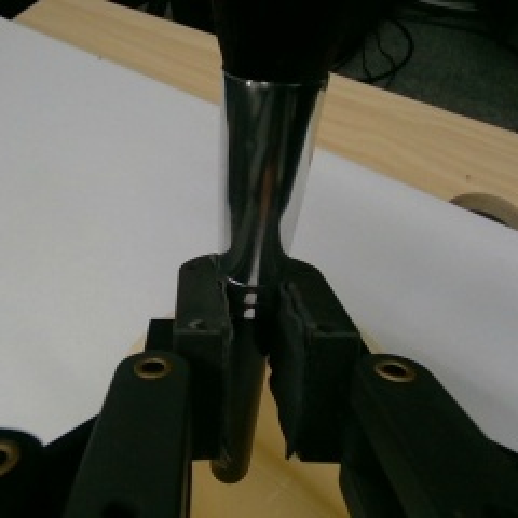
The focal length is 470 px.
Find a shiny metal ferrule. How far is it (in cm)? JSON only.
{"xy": [270, 119], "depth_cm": 6.8}
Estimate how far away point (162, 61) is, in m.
0.452
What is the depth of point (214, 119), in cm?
36.0
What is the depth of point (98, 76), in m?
0.424
